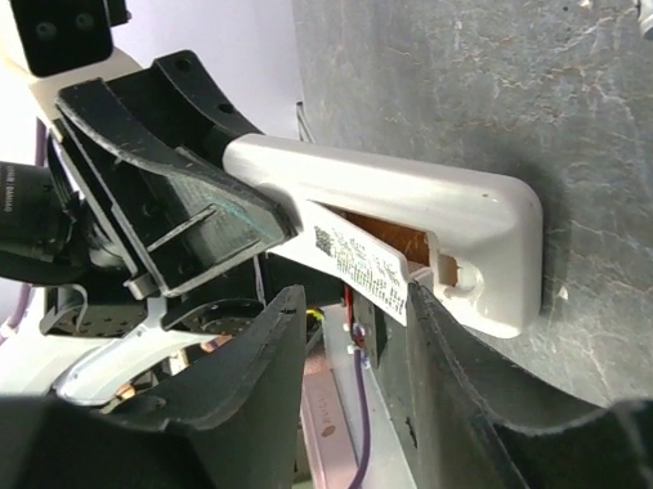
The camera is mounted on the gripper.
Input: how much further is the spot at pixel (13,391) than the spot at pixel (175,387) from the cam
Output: 40.8 cm
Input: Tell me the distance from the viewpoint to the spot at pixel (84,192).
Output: 26.0 cm
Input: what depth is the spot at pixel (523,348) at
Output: 18.0 cm
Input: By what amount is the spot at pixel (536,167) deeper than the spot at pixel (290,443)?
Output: 3.5 cm
